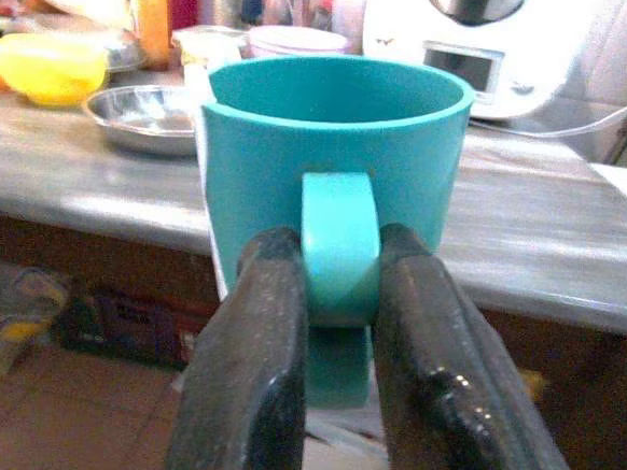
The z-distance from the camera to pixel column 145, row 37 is 0.667 m.
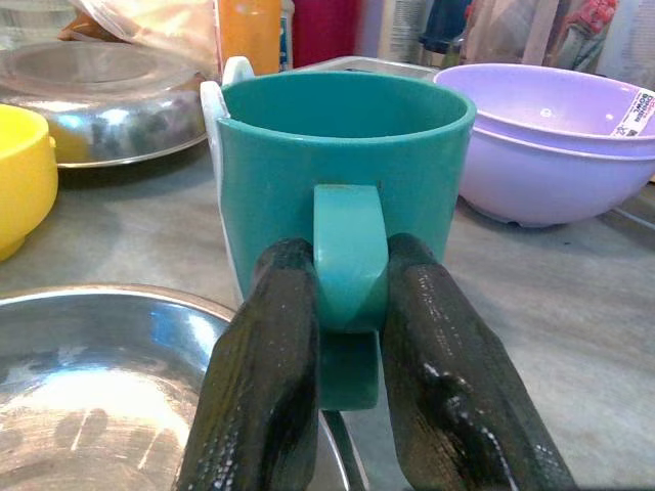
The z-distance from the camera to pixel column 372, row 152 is 0.097 m.
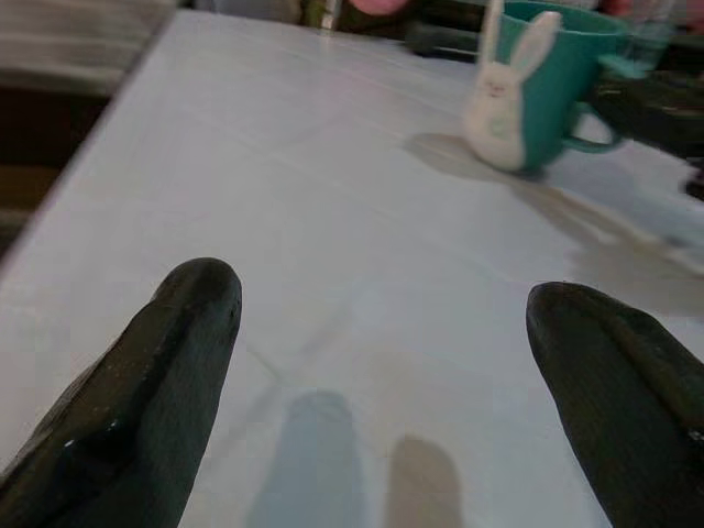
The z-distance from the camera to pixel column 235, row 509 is 0.109 m.
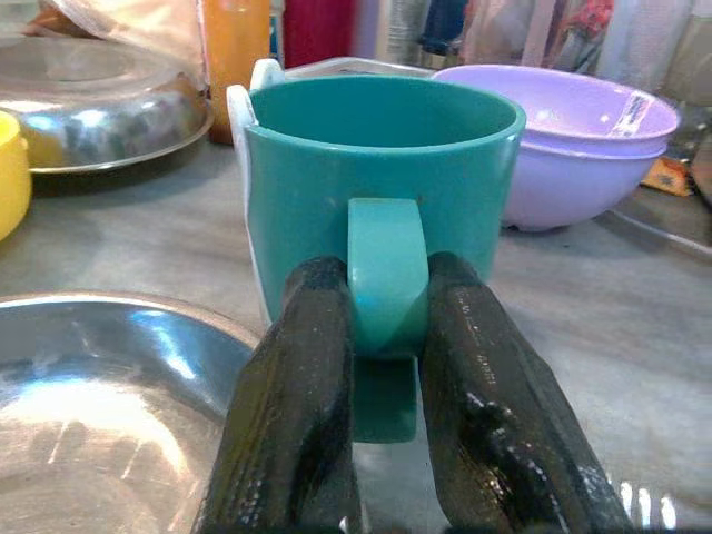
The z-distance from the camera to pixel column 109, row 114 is 0.259 m.
